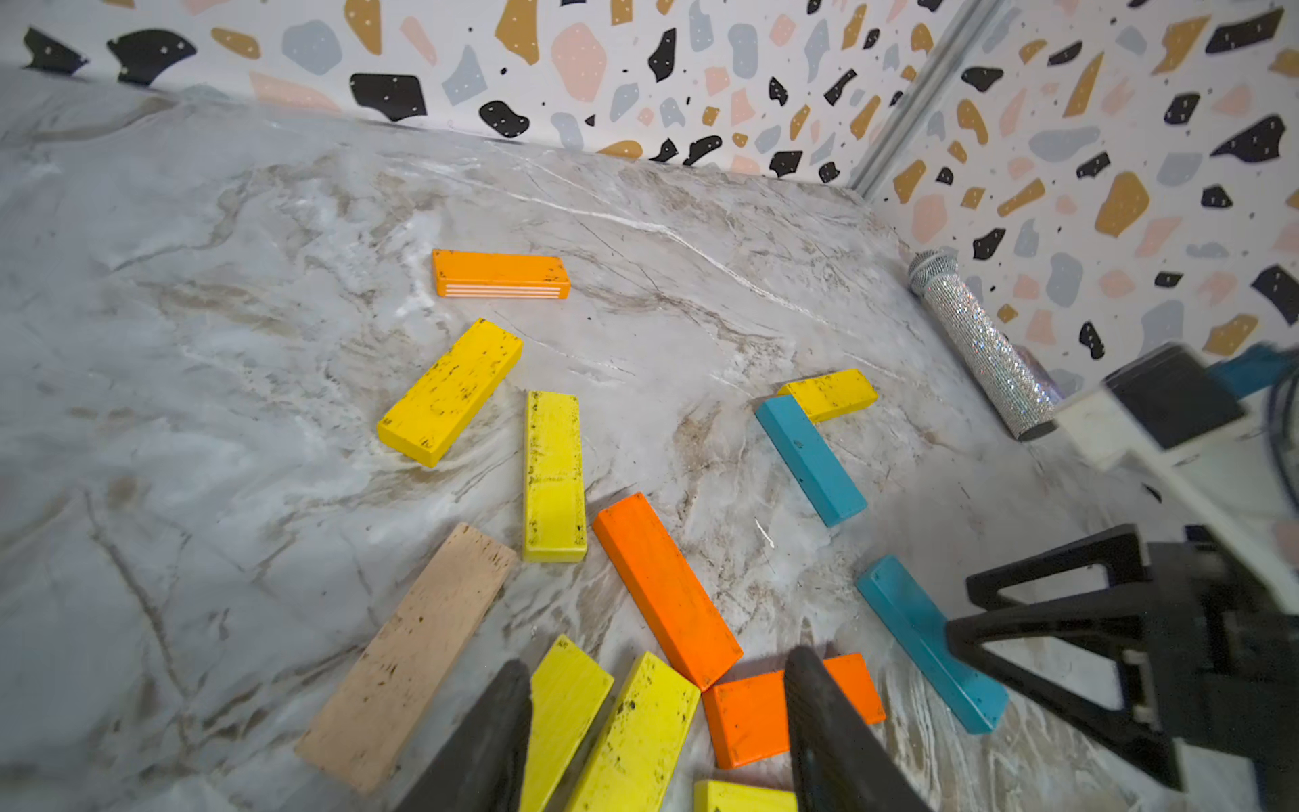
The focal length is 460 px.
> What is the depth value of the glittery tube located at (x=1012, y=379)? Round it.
44 cm, roughly.
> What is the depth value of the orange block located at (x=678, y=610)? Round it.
22 cm, roughly.
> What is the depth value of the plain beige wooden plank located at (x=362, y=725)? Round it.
16 cm, roughly.
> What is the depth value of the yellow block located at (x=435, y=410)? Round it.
23 cm, roughly.
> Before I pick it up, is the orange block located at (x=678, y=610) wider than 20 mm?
yes
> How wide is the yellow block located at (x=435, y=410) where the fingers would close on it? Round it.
About 3 cm, judging by the image.
